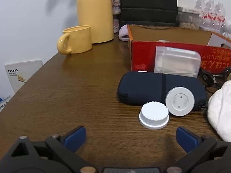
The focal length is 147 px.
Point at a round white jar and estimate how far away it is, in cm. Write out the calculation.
Location: (179, 101)
Endpoints: (173, 87), (186, 114)
Apparent span = sqrt((186 - 173)^2 + (114 - 87)^2) = 30 px
Real span: about 4.0 cm
Depth = focal length * real span / apparent span = 147 * 4.0 / 30 = 19.6 cm
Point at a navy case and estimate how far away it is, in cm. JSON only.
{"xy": [147, 88], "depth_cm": 21.4}
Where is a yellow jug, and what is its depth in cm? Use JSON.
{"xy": [94, 11], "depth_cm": 44.0}
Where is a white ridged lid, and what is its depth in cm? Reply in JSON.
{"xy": [153, 115], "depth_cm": 18.3}
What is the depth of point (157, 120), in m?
0.18
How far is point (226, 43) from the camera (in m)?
0.39
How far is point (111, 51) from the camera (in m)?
0.43
